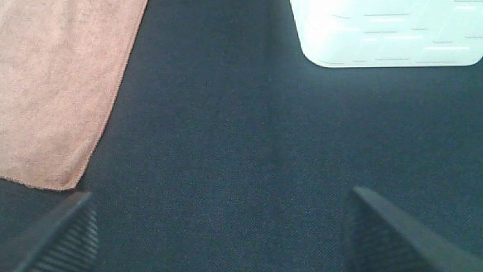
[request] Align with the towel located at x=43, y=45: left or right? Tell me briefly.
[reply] The towel located at x=43, y=45? left.
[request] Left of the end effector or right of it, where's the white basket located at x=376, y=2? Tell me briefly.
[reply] I'd say right.
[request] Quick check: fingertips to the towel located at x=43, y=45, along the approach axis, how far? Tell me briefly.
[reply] 37.5 cm forward.
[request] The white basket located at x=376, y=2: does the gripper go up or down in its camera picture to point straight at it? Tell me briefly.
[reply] Move the hand up.
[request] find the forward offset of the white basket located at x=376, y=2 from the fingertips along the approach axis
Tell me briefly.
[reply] Approximately 29.6 cm.
